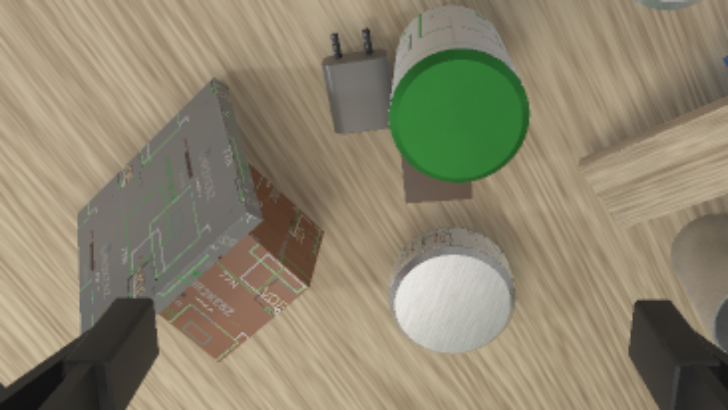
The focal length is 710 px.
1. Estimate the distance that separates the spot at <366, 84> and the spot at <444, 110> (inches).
4.2 inches
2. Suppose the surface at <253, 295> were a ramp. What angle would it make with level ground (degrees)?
0 deg
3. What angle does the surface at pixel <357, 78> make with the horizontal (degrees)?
0 deg
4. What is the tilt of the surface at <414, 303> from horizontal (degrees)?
0 deg
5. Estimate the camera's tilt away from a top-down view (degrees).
26 deg
